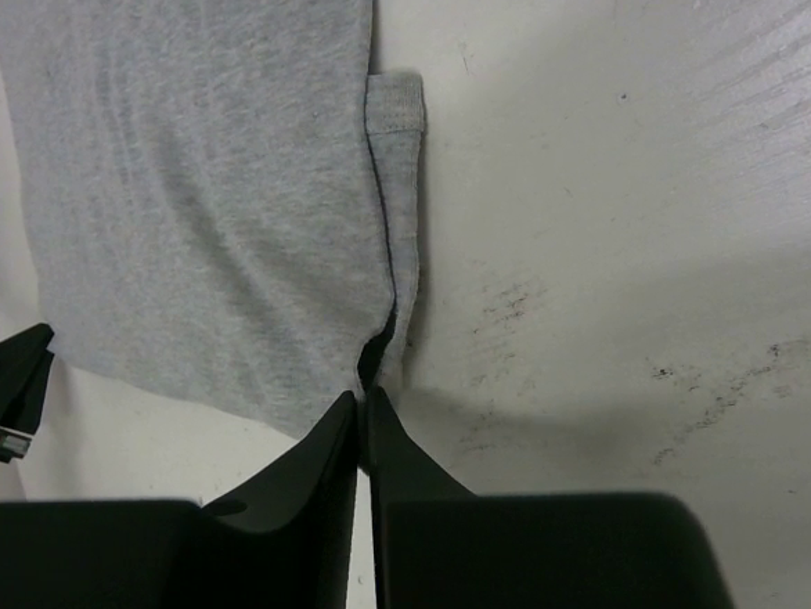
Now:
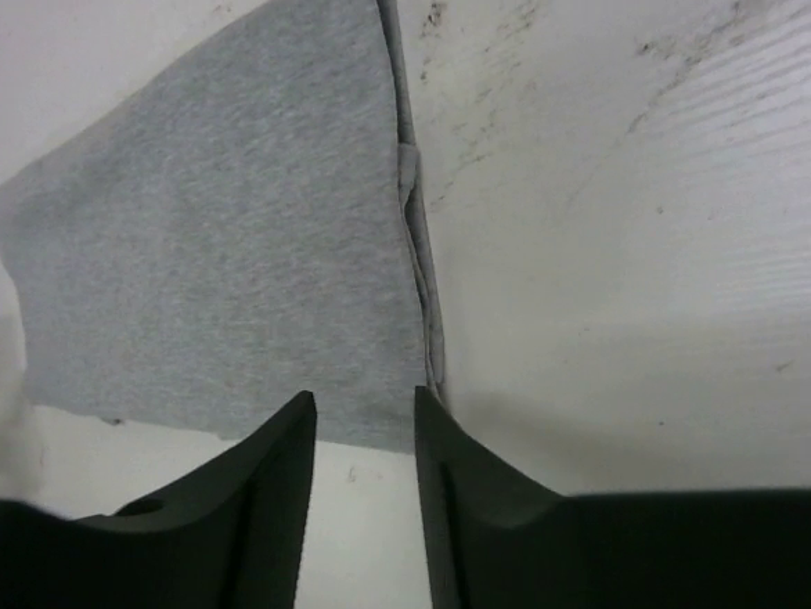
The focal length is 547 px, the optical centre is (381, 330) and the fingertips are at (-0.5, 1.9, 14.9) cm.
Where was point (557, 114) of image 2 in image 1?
[564, 421]
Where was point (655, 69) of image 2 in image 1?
[678, 400]
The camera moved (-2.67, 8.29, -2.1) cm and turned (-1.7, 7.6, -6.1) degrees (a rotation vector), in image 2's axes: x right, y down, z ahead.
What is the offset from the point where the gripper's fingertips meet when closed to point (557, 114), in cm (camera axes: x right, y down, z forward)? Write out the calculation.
Same point in image 1: (564, 421)
Lens distortion: small
With the camera's turn undone = (564, 421) rotated by (1.7, -7.6, 6.1) degrees = (476, 416)
Shift in y = 416 - 114 = 302 px
Pixels from centre = 416 - 330 = 86 px
Depth = (focal length * move down - pixels from centre * move ahead) / shift = (547 * 8.29 - 86 * (-2.1)) / 302 = (4534.63 - (-180.6)) / 302 = 4715.23 / 302 = 15.6 cm
Right of the camera = (x - centre x) * depth / focal length = (557 - 381) * 15.6 / 547 = 5.0 cm
Down from the camera = (y - centre y) * depth / focal length = (114 - 330) * 15.6 / 547 = -6.2 cm
From the fingertips = (right, down, depth) - fingertips = (5.0, -6.2, 15.6) - (-0.5, 1.9, 14.9) = (5.5, -8.1, 0.7) cm
Between the fingers? no
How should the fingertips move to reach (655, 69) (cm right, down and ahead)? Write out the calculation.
Same point in image 1: (678, 400)
Lens distortion: small
With the camera's turn undone = (678, 400) rotated by (1.7, -7.6, 6.1) degrees = (582, 405)
Shift in y = 405 - 69 = 336 px
Pixels from centre = 405 - 330 = 75 px
Depth = (focal length * move down - pixels from centre * move ahead) / shift = (547 * 8.29 - 75 * (-2.1)) / 336 = (4534.63 - (-157.5)) / 336 = 4692.13 / 336 = 14.0 cm
Right of the camera = (x - centre x) * depth / focal length = (655 - 381) * 14.0 / 547 = 7.0 cm
Down from the camera = (y - centre y) * depth / focal length = (69 - 330) * 14.0 / 547 = -6.7 cm
From the fingertips = (right, down, depth) - fingertips = (7.0, -6.7, 14.0) - (-0.5, 1.9, 14.9) = (7.5, -8.6, -0.9) cm
Between the fingers? no
